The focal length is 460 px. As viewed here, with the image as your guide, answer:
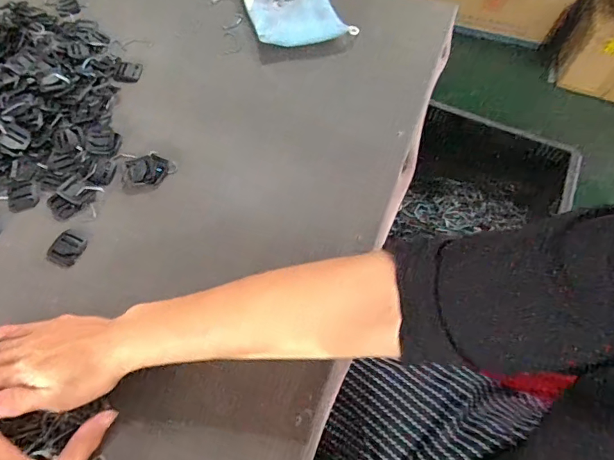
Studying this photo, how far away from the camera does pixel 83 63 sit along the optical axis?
0.542m

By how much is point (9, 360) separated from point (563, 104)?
1590 mm

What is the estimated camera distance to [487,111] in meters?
1.569

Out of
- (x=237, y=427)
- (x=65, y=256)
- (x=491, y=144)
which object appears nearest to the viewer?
(x=237, y=427)

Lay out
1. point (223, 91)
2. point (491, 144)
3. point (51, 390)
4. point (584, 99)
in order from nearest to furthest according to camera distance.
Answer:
1. point (51, 390)
2. point (223, 91)
3. point (491, 144)
4. point (584, 99)

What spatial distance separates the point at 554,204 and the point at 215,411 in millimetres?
662

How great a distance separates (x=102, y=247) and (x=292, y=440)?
24.9 cm

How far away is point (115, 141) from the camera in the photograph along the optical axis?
19.41 inches

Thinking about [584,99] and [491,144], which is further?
[584,99]

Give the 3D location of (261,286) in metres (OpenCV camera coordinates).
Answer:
(-0.037, 0.043, 0.359)

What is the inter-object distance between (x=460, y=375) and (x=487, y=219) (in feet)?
1.146

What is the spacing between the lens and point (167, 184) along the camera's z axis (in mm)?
482

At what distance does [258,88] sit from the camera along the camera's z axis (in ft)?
1.882

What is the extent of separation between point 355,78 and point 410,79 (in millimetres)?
73

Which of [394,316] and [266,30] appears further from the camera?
[266,30]

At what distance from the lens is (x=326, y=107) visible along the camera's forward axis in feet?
1.952

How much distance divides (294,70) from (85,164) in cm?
29.0

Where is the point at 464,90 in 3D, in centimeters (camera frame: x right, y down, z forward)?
(49.6, -45.6, 153.6)

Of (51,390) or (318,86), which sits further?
(318,86)

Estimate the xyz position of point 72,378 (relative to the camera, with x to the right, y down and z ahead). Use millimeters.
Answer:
(-175, 111, 329)

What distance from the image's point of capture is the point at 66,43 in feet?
1.793

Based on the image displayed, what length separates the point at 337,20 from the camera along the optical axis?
0.594 meters

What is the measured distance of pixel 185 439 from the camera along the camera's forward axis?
36.9 centimetres
